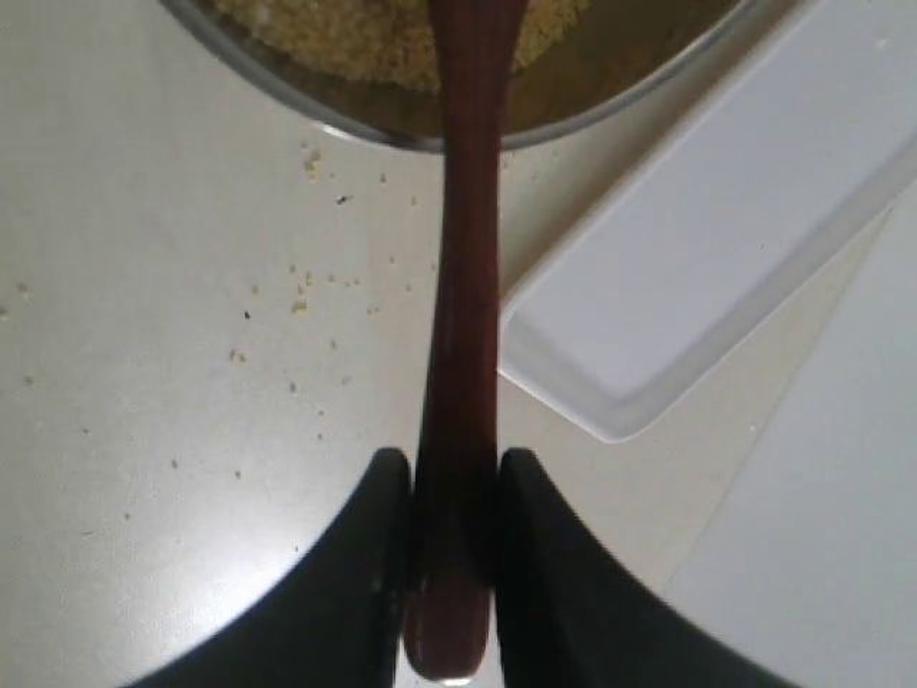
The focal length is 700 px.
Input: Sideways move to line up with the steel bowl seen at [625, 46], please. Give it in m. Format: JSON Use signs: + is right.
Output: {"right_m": 0.031}
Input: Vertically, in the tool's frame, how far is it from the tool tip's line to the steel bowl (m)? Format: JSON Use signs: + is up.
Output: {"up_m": 0.072}
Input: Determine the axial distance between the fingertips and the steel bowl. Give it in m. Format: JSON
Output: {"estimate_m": 0.034}
